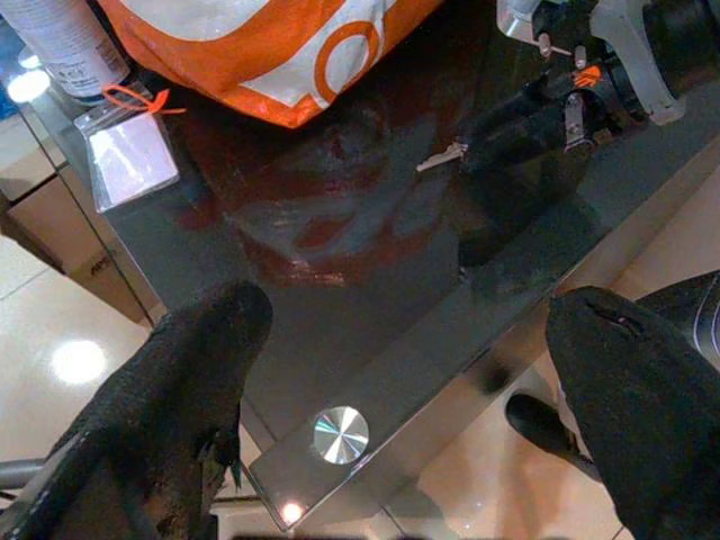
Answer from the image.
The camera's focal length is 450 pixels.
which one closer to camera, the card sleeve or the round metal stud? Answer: the round metal stud
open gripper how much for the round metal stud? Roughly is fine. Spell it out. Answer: twenty-seven millimetres
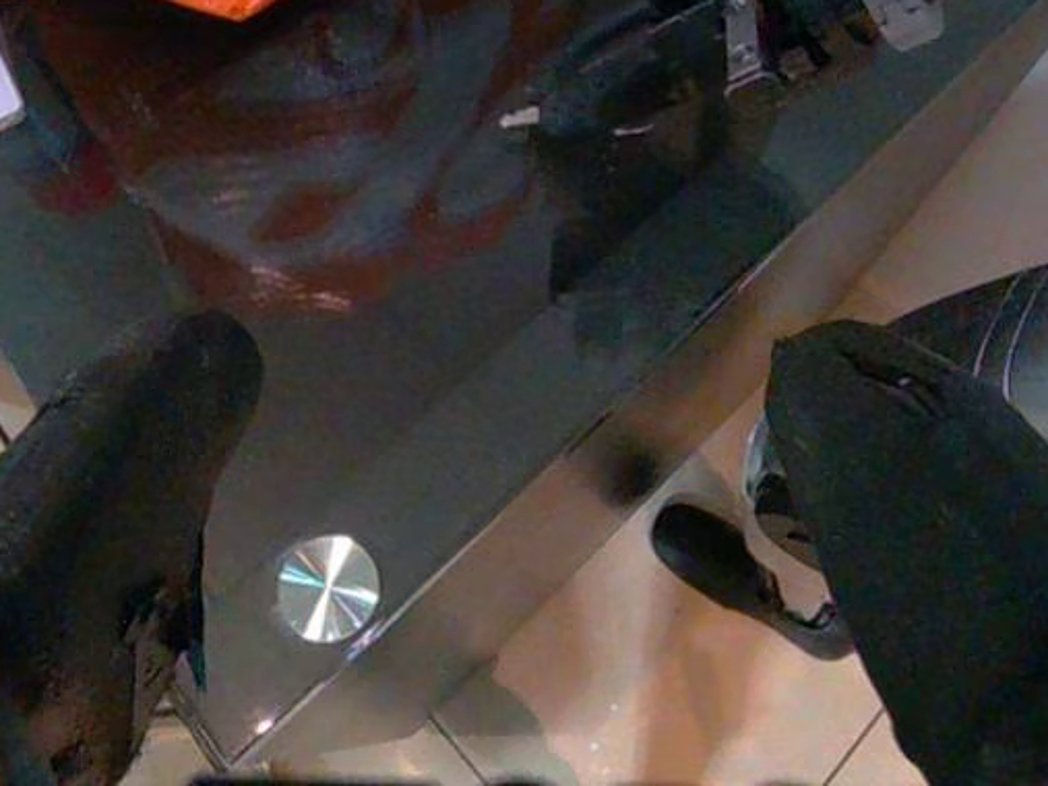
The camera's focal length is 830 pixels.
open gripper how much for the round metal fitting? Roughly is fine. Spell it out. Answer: twenty-seven millimetres
